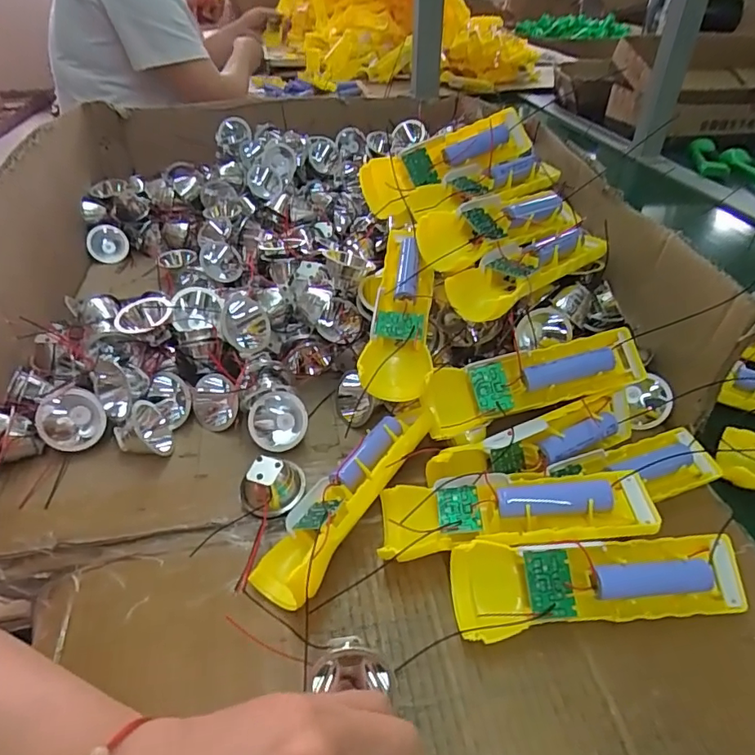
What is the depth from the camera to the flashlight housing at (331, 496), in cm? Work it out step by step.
Opposite edges: (409, 406), (271, 603)
Actual size across the view: about 15.6 cm
Apparent size = sqrt((409 - 271)^2 + (603 - 406)^2) = 241 px
Focal length: about 520 px
Distance from the camera = focal length * actual size / apparent size = 520 * 15.6 / 241 = 33.7 cm
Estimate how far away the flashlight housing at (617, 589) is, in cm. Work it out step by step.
Opposite edges: (452, 596), (737, 560)
Actual size across the view: about 15.9 cm
Apparent size = sqrt((737 - 452)^2 + (596 - 560)^2) = 287 px
Distance from the camera = focal length * actual size / apparent size = 520 * 15.9 / 287 = 28.8 cm
